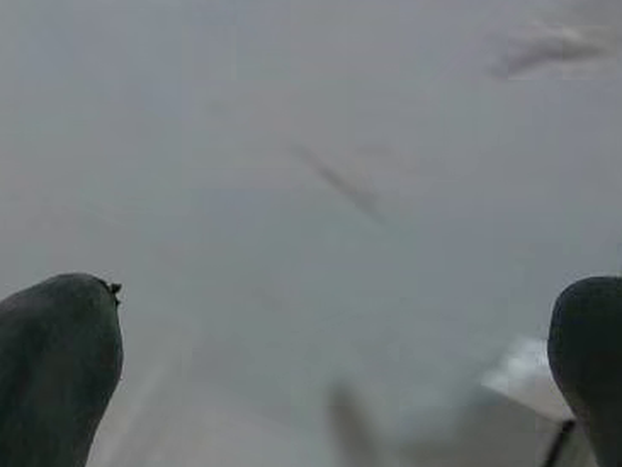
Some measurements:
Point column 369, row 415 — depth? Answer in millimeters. 314 mm
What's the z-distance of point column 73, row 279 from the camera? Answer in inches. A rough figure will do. 4 in
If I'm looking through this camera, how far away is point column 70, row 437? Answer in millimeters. 80 mm
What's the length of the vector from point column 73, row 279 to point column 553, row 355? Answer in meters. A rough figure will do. 0.07 m
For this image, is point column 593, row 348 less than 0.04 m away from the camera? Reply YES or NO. NO
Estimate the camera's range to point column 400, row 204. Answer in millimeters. 223 mm
